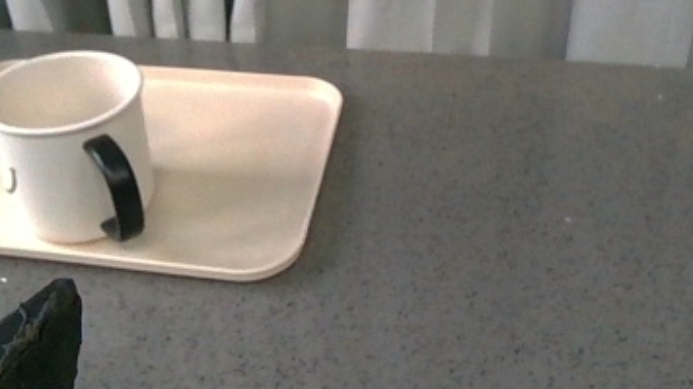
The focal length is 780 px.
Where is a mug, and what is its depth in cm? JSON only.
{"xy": [86, 131], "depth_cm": 42.5}
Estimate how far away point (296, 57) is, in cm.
69.6
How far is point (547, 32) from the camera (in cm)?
68.9
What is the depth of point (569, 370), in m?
0.39
